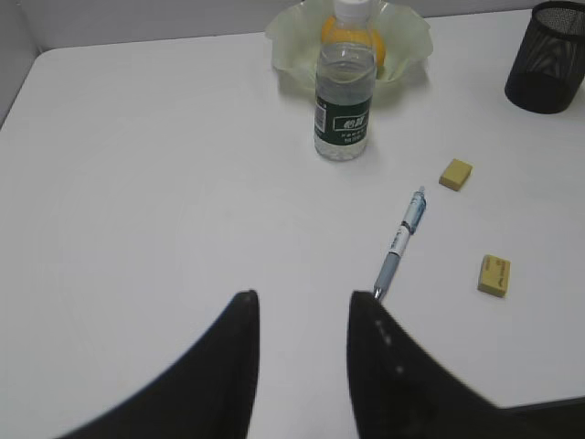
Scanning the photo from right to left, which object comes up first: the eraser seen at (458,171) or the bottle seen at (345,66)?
the eraser
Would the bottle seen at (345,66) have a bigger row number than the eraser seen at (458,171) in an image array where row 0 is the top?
no
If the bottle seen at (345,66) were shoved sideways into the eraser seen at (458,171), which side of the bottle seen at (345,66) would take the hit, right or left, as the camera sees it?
right
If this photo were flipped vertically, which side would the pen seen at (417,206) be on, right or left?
right
